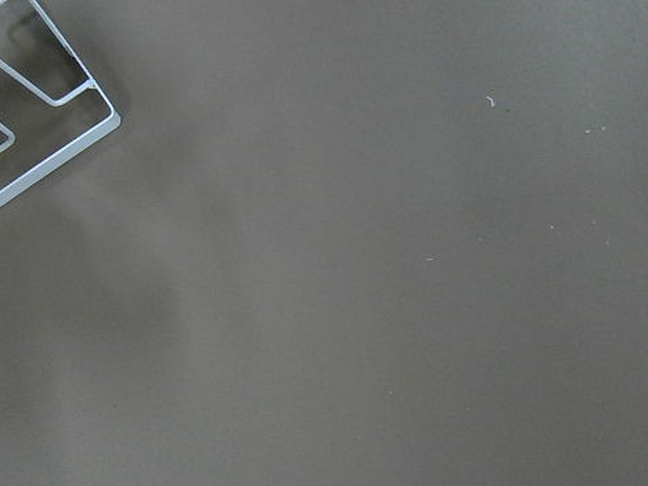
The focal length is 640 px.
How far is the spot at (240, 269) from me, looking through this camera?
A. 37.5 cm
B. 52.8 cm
A.
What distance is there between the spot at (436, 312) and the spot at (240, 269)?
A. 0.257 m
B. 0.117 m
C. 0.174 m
B.
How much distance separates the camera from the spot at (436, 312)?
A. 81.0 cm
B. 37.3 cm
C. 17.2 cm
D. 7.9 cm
B.
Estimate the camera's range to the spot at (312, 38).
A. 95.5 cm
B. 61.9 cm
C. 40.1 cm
C.
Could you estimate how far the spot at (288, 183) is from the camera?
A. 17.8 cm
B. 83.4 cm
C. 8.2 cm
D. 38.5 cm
D.
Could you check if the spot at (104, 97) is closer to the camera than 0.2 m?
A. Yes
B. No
B.
